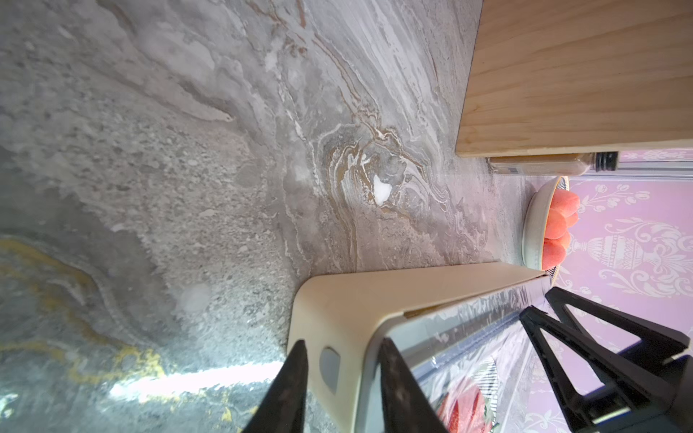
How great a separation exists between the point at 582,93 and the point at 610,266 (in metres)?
0.727

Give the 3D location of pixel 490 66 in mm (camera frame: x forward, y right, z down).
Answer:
(230, 139, -130)

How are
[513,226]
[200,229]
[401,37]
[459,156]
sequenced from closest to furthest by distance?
[200,229], [401,37], [459,156], [513,226]

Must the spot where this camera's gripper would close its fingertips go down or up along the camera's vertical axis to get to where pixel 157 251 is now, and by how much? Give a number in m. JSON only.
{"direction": "up", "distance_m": 0.036}

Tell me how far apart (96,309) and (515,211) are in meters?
0.481

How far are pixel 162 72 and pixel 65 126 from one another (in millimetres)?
34

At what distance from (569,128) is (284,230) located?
21.2 cm

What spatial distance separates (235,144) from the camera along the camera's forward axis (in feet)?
0.359

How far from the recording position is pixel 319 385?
11.1 centimetres

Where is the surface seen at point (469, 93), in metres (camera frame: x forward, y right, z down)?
(0.240, 0.124, -0.110)

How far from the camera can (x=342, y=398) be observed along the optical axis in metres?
0.098

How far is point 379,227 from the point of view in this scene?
0.589 ft

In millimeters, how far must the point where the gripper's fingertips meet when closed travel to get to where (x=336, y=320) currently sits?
12

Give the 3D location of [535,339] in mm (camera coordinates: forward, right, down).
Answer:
(202, 160, 99)

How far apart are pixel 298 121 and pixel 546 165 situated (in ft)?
0.877

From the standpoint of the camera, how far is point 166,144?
0.307 feet

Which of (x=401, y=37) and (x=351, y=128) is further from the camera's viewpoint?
(x=401, y=37)

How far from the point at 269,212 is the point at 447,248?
0.644ft

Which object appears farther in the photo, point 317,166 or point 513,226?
point 513,226

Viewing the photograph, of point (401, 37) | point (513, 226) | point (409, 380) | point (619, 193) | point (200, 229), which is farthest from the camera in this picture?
point (619, 193)

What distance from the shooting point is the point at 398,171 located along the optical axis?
7.36 inches

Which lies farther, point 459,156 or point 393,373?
point 459,156

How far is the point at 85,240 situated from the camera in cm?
8.2

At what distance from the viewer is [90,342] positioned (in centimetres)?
8.5

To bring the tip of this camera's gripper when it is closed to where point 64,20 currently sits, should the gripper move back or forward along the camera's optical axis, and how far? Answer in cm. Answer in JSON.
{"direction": "back", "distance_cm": 2.1}

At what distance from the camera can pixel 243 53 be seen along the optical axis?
0.353ft

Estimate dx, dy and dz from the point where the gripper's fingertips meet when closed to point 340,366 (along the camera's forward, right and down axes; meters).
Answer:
(0.004, -0.002, 0.009)
